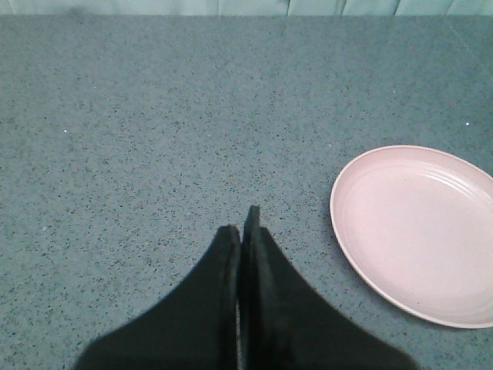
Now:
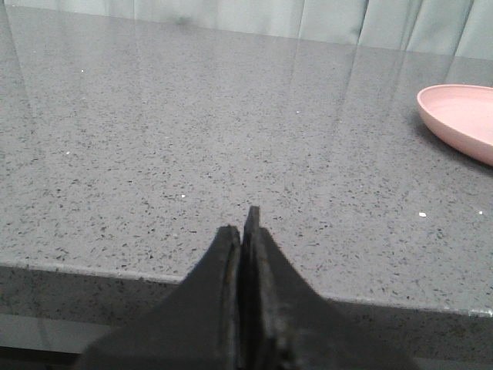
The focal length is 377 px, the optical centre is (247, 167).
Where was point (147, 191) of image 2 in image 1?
out of view
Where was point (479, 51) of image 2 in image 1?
[422, 6]
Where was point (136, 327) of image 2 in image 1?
on the gripper
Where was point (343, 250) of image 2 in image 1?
out of view
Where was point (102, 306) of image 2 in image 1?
out of view
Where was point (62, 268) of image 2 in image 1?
out of view
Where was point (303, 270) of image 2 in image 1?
out of view
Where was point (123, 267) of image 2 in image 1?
out of view
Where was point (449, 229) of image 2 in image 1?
out of view
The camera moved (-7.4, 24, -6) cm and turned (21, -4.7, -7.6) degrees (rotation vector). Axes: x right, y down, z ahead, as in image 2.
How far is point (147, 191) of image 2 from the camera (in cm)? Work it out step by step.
In image 1: out of view, so can't triangulate
Depth by eye ≈ 24.6 cm
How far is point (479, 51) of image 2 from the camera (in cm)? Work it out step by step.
In image 1: (422, 6)
Lens distortion: small
With the camera's turn undone = (422, 6) rotated by (-21, 4.7, 7.6) degrees = (457, 174)
Shift in y = 174 - 51 = 123 px
Pixels from centre = 174 - 167 = 7 px
Depth = (focal length · move down - pixels from centre · move ahead) / shift = (377 · 24 - 7 · (-6)) / 123 = (9048 - (-42)) / 123 = 9090 / 123 = 73.9 cm
